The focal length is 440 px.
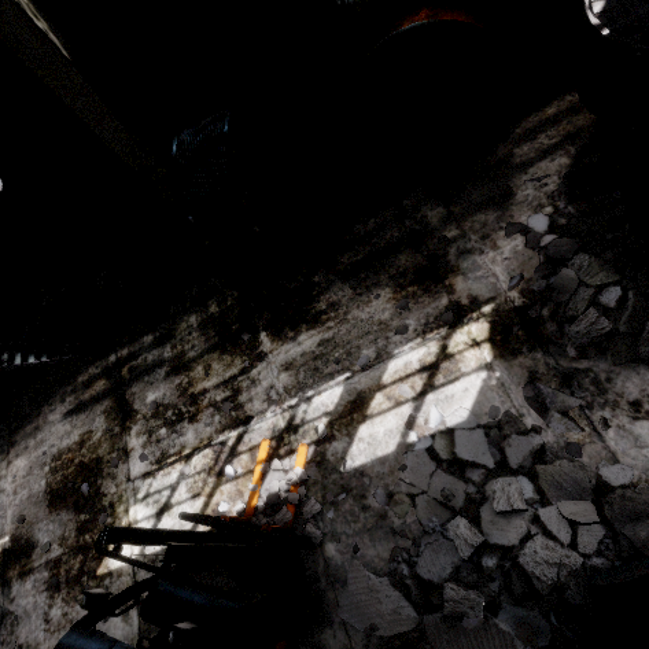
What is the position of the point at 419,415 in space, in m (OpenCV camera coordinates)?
(1.16, 1.14, 5.37)

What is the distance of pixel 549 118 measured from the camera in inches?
260

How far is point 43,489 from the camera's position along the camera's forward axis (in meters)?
7.17

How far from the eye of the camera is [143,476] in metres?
6.50

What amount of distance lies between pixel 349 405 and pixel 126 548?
392cm

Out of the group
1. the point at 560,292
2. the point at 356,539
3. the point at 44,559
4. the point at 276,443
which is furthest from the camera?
the point at 44,559

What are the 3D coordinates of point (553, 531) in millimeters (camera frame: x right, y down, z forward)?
(2200, 2010, 4132)

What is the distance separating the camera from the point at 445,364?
5543 millimetres

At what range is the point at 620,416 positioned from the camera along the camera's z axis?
4.60 meters

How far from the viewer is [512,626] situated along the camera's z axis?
4093 millimetres

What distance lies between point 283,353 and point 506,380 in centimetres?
308

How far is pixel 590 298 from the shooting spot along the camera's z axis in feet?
16.5

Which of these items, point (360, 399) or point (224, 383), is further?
point (224, 383)

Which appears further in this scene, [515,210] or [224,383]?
[224,383]

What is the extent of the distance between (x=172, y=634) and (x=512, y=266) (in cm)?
545

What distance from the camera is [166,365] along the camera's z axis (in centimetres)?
732

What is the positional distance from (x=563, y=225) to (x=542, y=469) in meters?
3.07

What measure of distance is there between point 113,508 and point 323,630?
378cm

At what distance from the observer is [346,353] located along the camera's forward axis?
20.1ft

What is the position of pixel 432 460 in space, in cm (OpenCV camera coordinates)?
(126, 161, 507)

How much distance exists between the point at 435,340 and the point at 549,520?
94.7 inches

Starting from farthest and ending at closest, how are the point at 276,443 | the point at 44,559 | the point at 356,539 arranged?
1. the point at 44,559
2. the point at 276,443
3. the point at 356,539

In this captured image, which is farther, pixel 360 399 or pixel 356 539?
pixel 360 399
